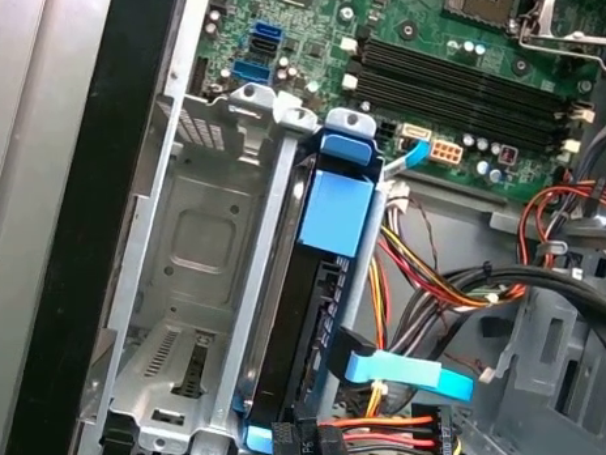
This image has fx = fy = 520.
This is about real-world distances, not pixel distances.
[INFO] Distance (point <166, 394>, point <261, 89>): 12.7 centimetres.
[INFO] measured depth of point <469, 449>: 30.2 centimetres.
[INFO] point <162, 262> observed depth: 32.9 centimetres.
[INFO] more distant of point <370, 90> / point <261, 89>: Point <370, 90>.
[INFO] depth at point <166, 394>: 20.8 centimetres.
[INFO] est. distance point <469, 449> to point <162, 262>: 21.9 centimetres.
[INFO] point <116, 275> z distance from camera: 16.1 centimetres.
